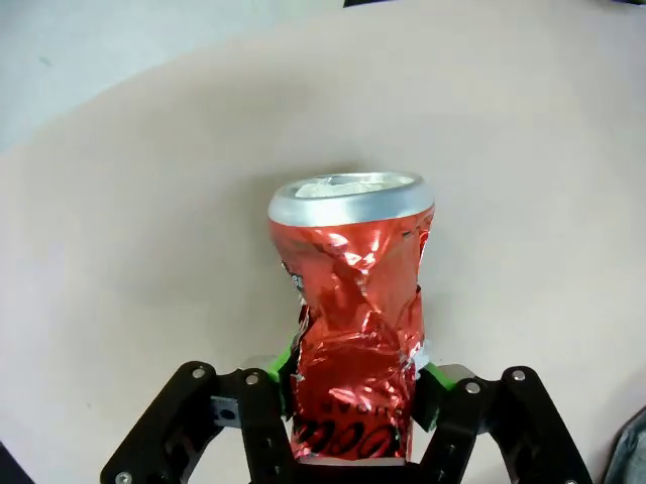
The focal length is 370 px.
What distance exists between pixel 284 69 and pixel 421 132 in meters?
0.063

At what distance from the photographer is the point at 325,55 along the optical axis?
0.441 ft

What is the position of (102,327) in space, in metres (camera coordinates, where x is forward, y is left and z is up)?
(0.155, 0.109, -0.039)

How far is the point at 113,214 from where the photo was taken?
0.142 meters

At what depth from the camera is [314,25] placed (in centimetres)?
13.1

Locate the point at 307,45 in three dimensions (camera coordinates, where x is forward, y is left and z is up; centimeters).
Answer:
(13.3, 0.6, 8.2)

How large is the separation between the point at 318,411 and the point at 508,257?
0.120 metres

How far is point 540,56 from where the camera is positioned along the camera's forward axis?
14.1 cm

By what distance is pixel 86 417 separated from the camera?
16.9 centimetres

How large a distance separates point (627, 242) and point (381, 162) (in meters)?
0.172

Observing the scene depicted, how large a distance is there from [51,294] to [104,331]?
0.035 meters

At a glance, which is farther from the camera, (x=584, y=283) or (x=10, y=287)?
(x=584, y=283)

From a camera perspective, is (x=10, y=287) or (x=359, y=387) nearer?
(x=359, y=387)

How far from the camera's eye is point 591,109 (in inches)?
5.90

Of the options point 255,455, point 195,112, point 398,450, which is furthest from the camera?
point 195,112

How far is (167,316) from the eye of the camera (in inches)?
6.17

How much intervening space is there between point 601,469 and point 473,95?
14.95 inches

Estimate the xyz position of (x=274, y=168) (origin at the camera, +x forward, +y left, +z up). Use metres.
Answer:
(0.145, 0.020, 0.032)

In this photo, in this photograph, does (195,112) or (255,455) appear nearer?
(255,455)

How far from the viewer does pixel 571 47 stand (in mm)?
140

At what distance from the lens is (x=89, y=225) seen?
0.142 meters

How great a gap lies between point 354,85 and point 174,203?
8.9cm

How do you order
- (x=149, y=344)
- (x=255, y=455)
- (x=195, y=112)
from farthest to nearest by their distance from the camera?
(x=149, y=344) > (x=195, y=112) > (x=255, y=455)
